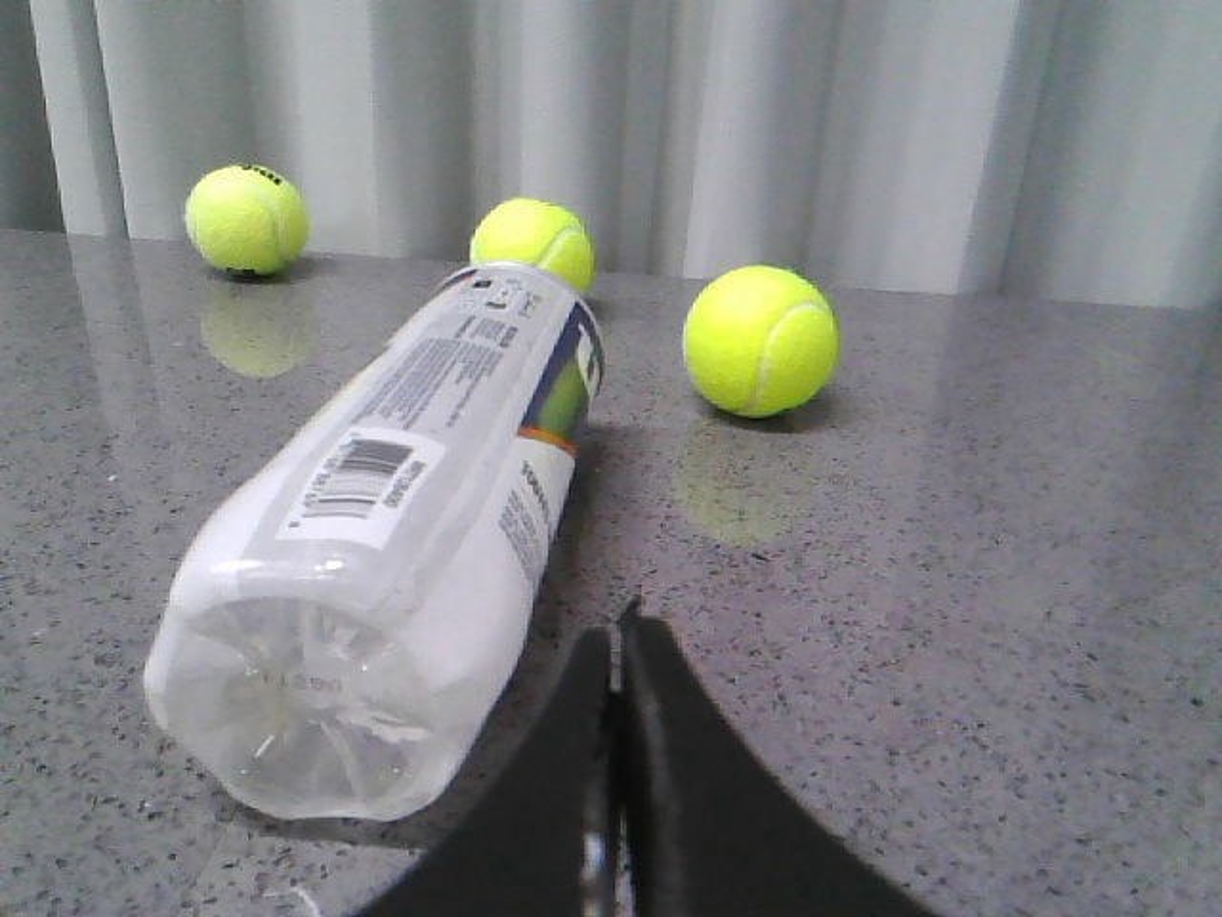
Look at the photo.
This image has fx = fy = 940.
For my lab report, what is the width of the tennis can, in cm? 6.7
